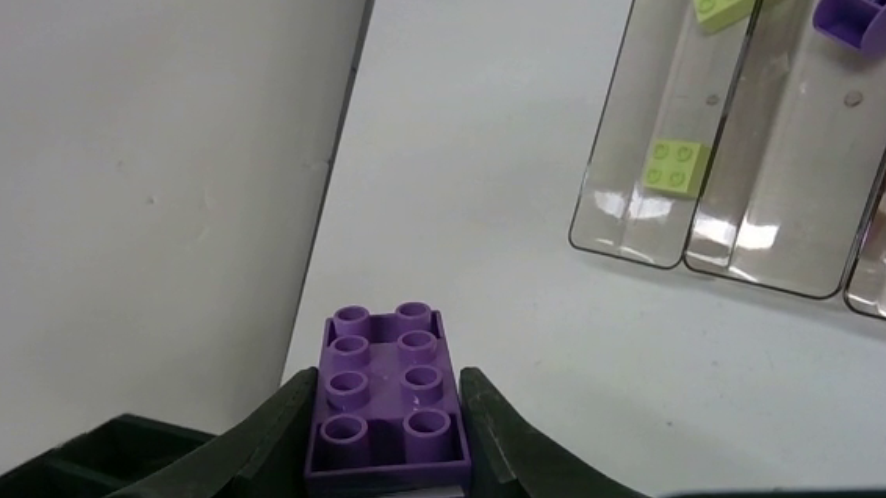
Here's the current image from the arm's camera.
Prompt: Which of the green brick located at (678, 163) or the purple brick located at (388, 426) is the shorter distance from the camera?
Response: The purple brick.

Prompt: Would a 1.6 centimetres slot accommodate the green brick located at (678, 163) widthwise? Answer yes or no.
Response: No.

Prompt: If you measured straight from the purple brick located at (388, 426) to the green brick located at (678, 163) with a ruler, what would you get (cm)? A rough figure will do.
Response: 33 centimetres.

